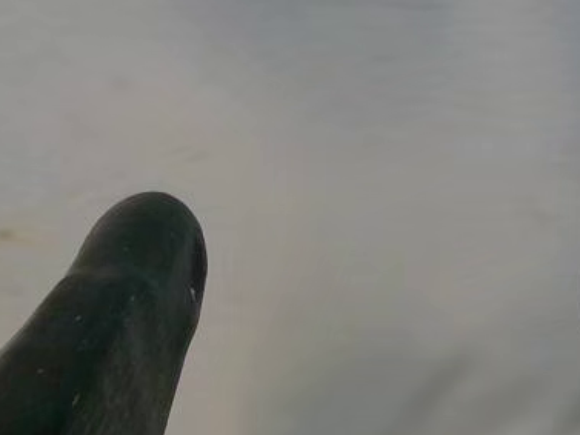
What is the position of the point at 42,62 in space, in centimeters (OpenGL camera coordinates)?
(-9.5, 6.0, -25.2)

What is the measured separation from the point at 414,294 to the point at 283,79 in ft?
0.44

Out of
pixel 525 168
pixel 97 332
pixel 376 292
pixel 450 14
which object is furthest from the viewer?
pixel 376 292

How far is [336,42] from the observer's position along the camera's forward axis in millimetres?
236

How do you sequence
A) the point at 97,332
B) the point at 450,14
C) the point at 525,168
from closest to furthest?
the point at 97,332 < the point at 450,14 < the point at 525,168

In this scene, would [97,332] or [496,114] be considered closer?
[97,332]

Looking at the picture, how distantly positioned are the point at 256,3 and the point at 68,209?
136 mm

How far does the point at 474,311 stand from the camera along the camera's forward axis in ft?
1.06

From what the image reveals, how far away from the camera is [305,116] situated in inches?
10.13

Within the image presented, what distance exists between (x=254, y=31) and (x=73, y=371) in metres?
0.19

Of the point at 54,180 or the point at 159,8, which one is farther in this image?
the point at 54,180

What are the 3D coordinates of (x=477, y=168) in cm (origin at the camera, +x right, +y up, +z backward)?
(8.1, 2.1, -26.6)

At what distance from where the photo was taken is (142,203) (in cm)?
9.9

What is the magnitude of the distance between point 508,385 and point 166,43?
0.883ft

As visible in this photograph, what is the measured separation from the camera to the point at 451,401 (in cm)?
37.8

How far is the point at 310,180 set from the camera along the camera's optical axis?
278 mm

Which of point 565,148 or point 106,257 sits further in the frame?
point 565,148

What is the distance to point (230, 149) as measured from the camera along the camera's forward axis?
0.890 feet

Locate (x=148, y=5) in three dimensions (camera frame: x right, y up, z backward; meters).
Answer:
(-0.051, 0.077, -0.233)

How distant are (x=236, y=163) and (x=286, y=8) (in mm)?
73

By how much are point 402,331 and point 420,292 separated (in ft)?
0.10

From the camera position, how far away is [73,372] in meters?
0.06

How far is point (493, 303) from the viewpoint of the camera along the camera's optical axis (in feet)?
1.04
